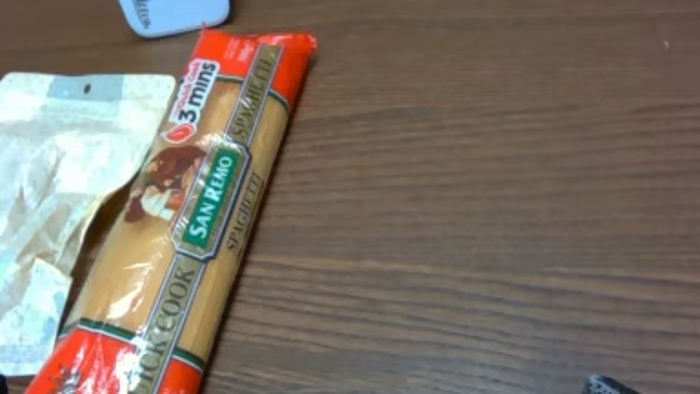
Depth estimate for pixel (324, 209), please. Give it in inches. Roughly is fine. 14 inches
How far does pixel (373, 13) lie from the point of view of this shot? Give it in inches. Roughly is fine. 18 inches
Quick one: depth of pixel (99, 354)? Give it in inches. Roughly is fine. 10 inches
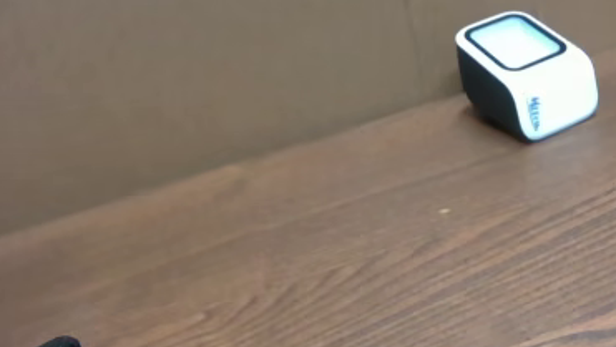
Depth estimate for pixel (259, 298), please. Give it in inches. Roughly is fine. 16 inches
How far does pixel (520, 95) lie from the point of view of this shot? Give it in inches. Roughly is fine. 18 inches
Quick one: depth of pixel (364, 7)? Give it in inches. Roughly is fine. 23 inches
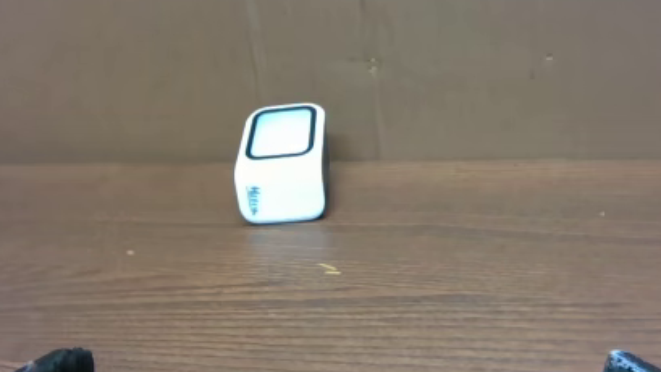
Depth estimate for pixel (202, 301), please. Give it in inches. Roughly is fine. 17 inches
How far does pixel (146, 25) lie from the point of view of this shot? Give it in inches. Roughly is fine. 27 inches
Quick one: depth of pixel (472, 7)? Give it in inches. Roughly is fine. 22 inches
